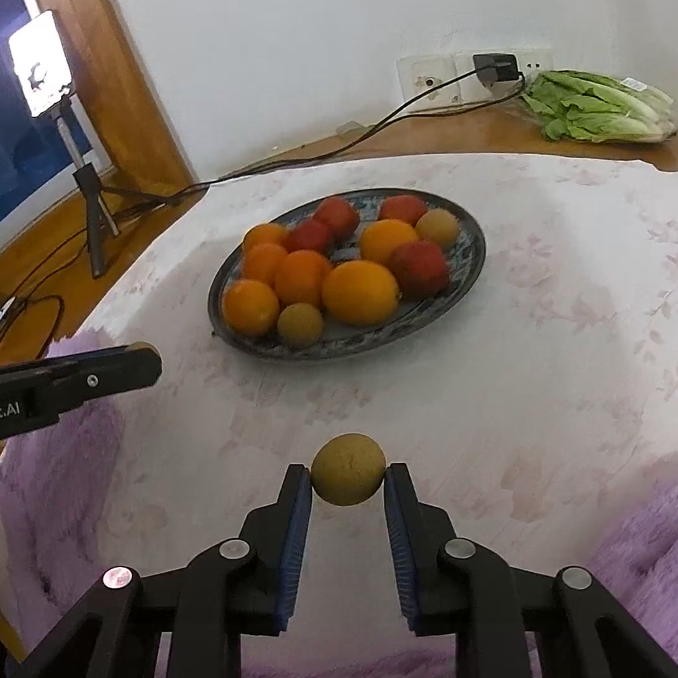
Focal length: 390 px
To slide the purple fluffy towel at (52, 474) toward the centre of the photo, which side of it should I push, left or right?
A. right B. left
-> B.
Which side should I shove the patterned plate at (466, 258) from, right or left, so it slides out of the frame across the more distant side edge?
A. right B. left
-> A.
